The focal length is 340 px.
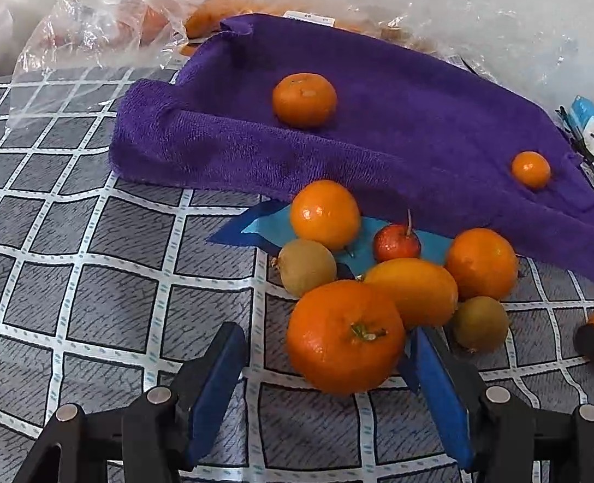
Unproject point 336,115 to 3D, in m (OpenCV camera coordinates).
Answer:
(0.027, -0.090, 0.227)

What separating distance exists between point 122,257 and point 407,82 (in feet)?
0.949

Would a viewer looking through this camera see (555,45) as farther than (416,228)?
Yes

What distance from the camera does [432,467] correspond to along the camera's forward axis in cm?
10.1

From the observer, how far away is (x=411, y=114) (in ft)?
0.833

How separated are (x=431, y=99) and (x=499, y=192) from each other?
6.71 inches

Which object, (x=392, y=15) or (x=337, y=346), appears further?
(x=392, y=15)

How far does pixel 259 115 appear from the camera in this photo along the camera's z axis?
21.1cm

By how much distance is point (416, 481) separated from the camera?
3.83 inches

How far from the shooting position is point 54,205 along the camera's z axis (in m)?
0.148

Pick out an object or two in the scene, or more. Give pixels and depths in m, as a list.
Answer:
- purple towel (416, 137): 0.231 m
- large orange (346, 336): 0.101 m
- round orange (481, 264): 0.138 m
- small red fruit (397, 242): 0.149 m
- small orange (530, 170): 0.209 m
- mandarin (304, 100): 0.190 m

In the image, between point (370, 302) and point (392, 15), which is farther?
point (392, 15)

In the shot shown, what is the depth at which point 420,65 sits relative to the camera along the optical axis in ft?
0.929

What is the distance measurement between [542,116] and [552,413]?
0.353 meters

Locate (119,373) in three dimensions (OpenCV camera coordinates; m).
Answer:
(-0.067, 0.049, 0.106)

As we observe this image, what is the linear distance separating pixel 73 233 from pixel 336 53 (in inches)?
10.44

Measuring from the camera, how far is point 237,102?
216 mm

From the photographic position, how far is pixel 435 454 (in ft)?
0.343
